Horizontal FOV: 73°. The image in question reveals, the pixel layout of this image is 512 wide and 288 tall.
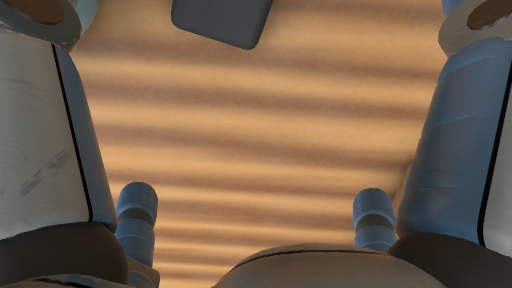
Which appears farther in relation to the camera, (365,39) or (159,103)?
(159,103)

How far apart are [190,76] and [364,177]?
0.196 meters

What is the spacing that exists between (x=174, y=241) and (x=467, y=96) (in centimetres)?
40.9

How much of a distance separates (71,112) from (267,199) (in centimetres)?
31.9

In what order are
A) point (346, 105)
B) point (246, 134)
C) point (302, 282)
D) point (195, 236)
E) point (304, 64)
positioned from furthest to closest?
1. point (195, 236)
2. point (246, 134)
3. point (346, 105)
4. point (304, 64)
5. point (302, 282)

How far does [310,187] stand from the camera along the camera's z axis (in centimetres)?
35.7

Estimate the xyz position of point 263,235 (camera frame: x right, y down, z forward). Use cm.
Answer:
(0.9, 10.9, 41.2)

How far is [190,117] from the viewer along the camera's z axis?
0.302 metres

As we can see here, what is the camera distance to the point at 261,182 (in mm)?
353

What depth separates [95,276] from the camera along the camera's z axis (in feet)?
0.165

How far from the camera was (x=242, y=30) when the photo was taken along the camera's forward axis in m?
0.228

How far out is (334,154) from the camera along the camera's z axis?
1.072 feet

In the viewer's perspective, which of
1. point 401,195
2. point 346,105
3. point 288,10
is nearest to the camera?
point 288,10

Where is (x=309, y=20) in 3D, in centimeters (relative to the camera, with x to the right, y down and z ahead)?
(3.8, -8.8, 24.5)

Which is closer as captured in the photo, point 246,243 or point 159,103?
point 159,103

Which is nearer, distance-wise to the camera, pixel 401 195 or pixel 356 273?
pixel 356 273

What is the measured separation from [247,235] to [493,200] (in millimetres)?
380

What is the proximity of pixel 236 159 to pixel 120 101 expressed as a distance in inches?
4.58

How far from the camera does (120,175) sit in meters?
0.351

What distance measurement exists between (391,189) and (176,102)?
0.232 meters

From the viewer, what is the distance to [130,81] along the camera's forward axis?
28.0 centimetres

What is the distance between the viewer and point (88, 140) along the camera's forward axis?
0.062 metres

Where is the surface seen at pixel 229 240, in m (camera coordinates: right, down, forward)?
(-0.032, 0.118, 0.420)
